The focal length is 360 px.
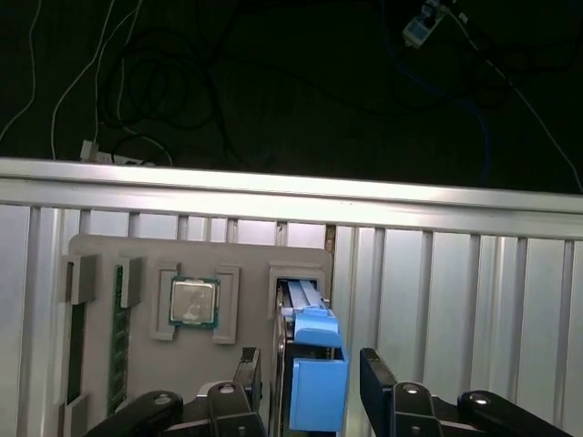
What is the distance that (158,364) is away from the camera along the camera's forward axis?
28.1cm

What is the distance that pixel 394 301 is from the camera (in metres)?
0.29

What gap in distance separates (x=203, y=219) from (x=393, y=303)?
0.17 meters

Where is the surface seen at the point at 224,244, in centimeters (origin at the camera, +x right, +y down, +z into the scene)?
(-5.3, 1.7, 28.5)

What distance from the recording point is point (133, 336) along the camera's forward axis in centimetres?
28.1

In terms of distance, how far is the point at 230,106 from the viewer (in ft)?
3.70

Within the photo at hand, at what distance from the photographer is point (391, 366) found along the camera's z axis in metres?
0.29

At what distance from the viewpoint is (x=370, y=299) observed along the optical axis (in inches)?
11.59

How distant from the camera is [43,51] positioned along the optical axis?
113.2cm

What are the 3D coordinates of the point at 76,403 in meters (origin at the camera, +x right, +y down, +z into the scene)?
(-0.160, 0.135, 0.265)

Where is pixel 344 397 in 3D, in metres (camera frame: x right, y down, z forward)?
(0.020, 0.065, 0.134)

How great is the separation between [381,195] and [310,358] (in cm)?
18.6

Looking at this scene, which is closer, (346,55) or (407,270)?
(407,270)

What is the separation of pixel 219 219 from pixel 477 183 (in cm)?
108.6

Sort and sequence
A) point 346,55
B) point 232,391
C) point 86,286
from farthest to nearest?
point 346,55
point 86,286
point 232,391

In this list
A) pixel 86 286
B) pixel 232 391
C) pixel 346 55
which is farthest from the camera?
pixel 346 55

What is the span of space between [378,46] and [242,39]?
428 mm

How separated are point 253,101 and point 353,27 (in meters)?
0.39

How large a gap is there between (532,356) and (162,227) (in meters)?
0.32

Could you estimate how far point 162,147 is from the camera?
1129 millimetres

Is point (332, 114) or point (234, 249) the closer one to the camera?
point (234, 249)

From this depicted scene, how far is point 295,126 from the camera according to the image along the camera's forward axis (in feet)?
3.71

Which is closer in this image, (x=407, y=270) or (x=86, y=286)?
(x=86, y=286)
